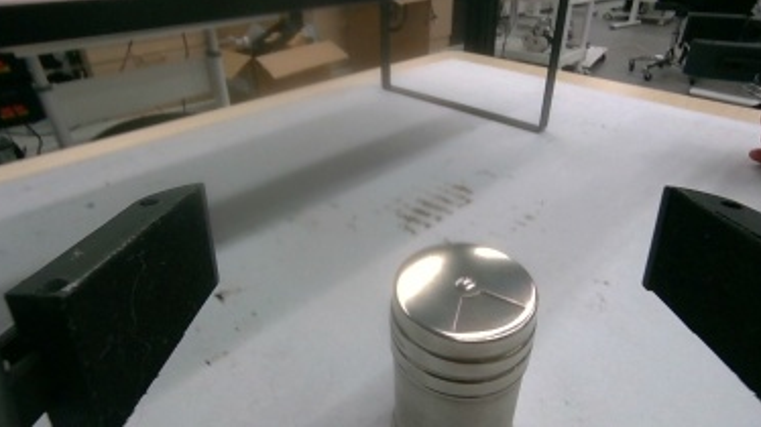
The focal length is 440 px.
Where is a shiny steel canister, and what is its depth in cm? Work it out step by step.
Location: (464, 303)
Edge pixels: (391, 335), (532, 335)
Apparent size = 532 - 391 = 141 px
Actual size: about 3.8 cm
Depth = focal length * actual size / apparent size = 440 * 3.8 / 141 = 11.9 cm
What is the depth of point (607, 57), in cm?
316.6
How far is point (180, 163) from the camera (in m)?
0.37
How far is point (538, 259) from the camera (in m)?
0.26
